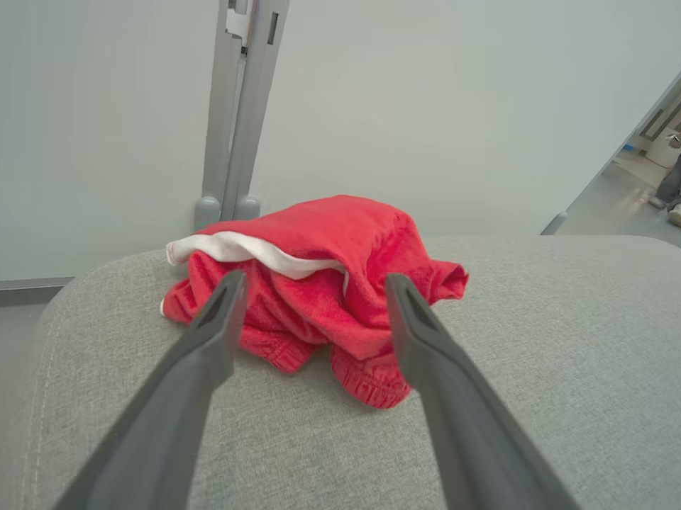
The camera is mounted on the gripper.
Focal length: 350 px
Seen from the camera, the spot at (x=389, y=193) lies at a depth of 699 millimetres.
Comparing the spot at (x=198, y=268) and the seat at (x=559, y=354), the more distant object is the seat at (x=559, y=354).
The camera's distance to the spot at (x=331, y=405) comes out to 199 millimetres.
In the depth comparison of the spot at (x=414, y=409) and the spot at (x=528, y=387), the closer one is the spot at (x=414, y=409).
Between the spot at (x=573, y=445) and the spot at (x=236, y=386), the object deeper in the scene is the spot at (x=573, y=445).
